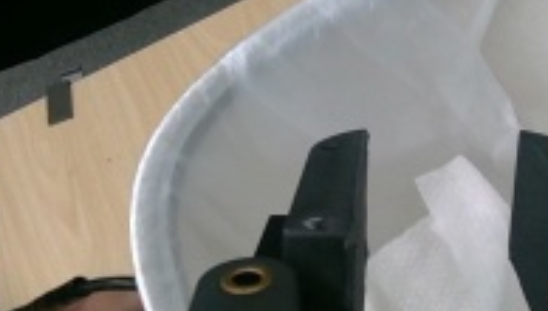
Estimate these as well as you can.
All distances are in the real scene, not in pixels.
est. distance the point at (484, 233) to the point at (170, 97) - 0.340 meters
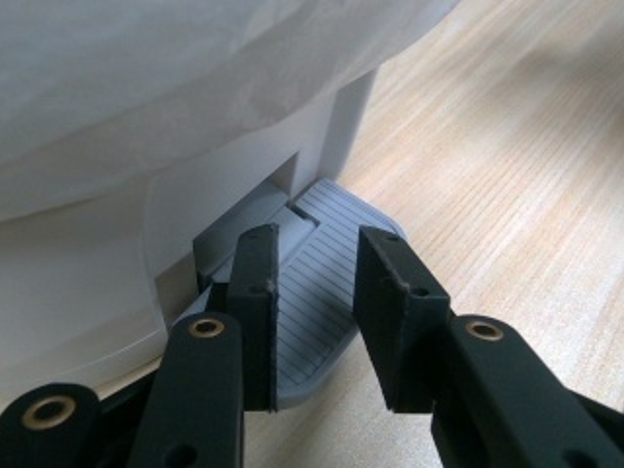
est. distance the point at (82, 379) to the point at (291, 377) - 0.043 meters
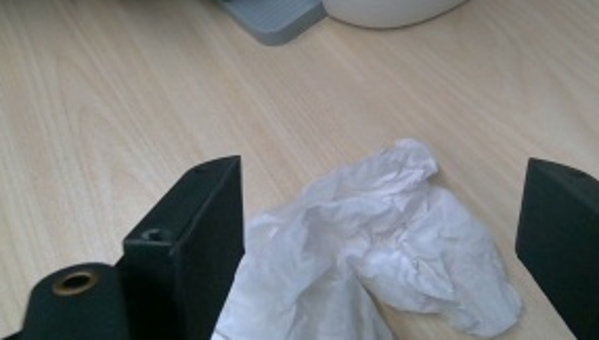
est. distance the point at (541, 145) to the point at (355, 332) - 0.109 meters
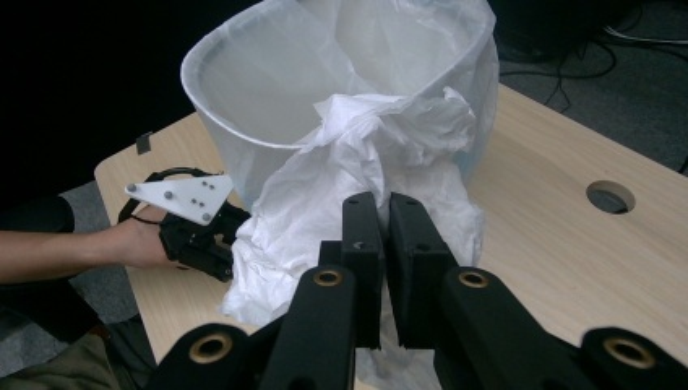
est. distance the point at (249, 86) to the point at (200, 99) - 0.081 meters
